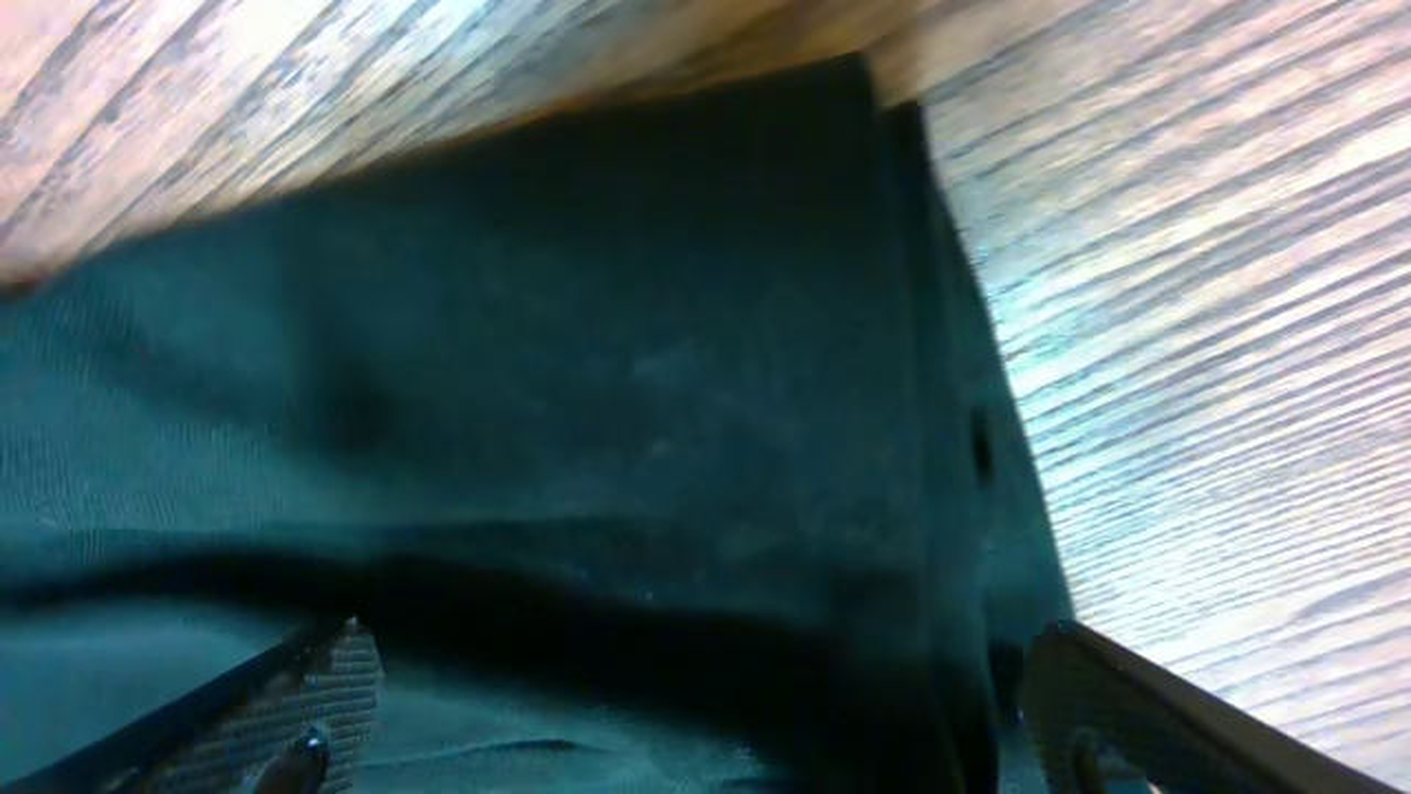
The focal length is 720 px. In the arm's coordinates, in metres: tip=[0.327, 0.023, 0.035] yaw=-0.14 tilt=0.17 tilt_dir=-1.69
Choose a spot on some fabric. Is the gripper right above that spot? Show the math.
Fabric: at (545, 400)
Where the gripper would land: (699, 471)
Gap right in the image ≈ -0.026 m
Gap up in the image ≈ 0.013 m
Image right, in the arm's axes = (cos(yaw), sin(yaw)) = (cos(-0.14), sin(-0.14)) = (0.990, -0.140)
Image up, in the arm's axes = (-sin(yaw), cos(yaw)) = (0.140, 0.990)
Move = gap right * image right + gap up * image up = -0.026 * (0.990, -0.140) + 0.013 * (0.140, 0.990) = (-0.024, 0.017) m
Target = tip + move = (0.327, 0.023) + (-0.024, 0.017) = (0.303, 0.040) m
Length of the move = sqrt((-0.024)^2 + 0.017^2) = 0.029 m
Lined up (within 0.02 m)? 0.029 >= 0.02, so no
